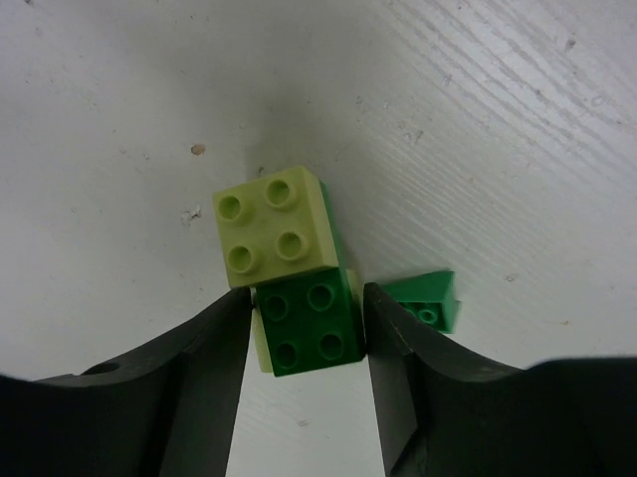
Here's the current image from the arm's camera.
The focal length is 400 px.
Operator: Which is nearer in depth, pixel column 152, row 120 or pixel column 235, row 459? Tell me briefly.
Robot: Pixel column 152, row 120.
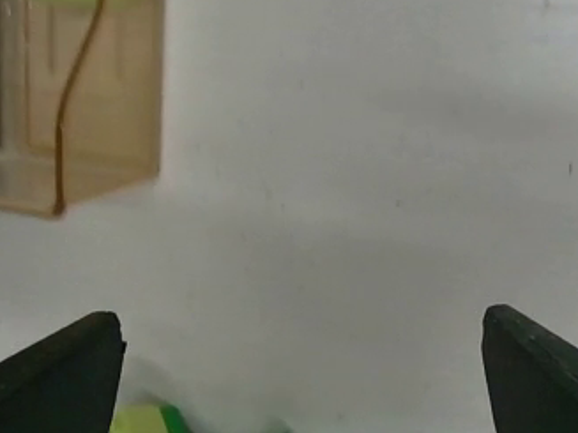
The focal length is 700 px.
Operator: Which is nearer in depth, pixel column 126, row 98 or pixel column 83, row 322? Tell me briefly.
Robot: Pixel column 83, row 322.
